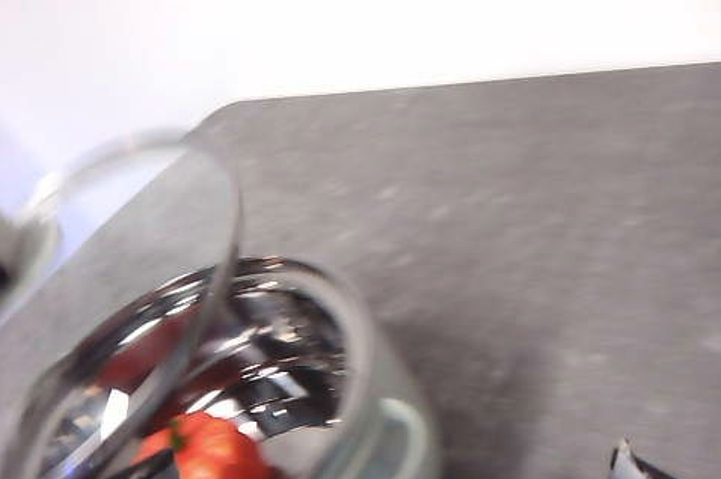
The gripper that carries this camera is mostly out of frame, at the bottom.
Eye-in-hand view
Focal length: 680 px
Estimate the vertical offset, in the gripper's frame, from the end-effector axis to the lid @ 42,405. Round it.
Down: 5 in.
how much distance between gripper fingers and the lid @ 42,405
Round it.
Approximately 15 in.
